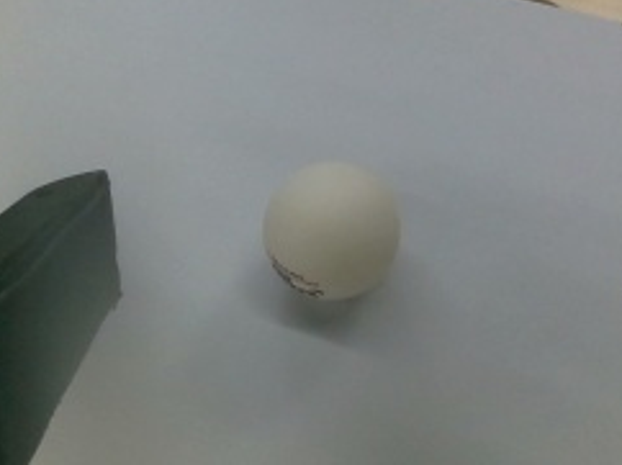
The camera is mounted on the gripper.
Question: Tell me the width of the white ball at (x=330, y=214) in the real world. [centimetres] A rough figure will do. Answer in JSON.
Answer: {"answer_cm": 4}

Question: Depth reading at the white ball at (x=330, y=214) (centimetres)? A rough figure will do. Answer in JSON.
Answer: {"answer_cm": 15}

